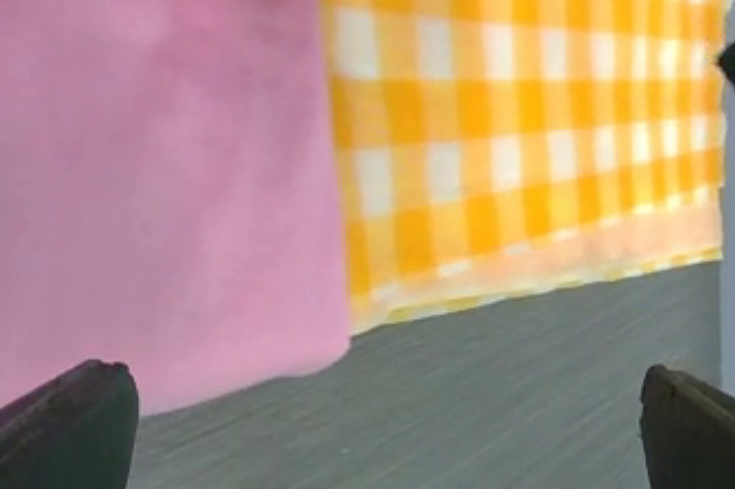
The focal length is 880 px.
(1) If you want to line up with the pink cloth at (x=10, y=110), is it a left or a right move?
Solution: Left, I think.
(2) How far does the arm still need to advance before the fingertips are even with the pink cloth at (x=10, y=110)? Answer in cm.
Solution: 7.8 centimeters forward.
